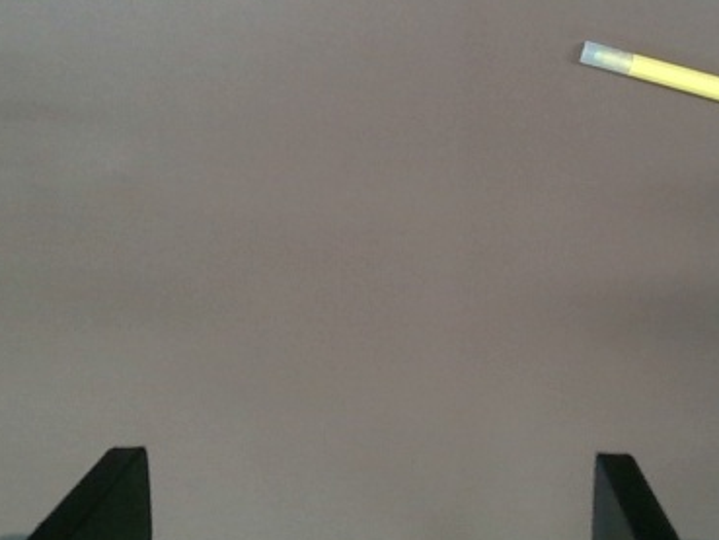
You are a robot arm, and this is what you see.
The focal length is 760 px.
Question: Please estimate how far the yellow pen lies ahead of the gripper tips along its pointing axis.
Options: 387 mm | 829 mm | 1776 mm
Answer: 387 mm

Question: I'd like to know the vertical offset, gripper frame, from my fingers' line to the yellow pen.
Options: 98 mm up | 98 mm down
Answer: 98 mm up

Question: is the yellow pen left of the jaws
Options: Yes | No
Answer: No

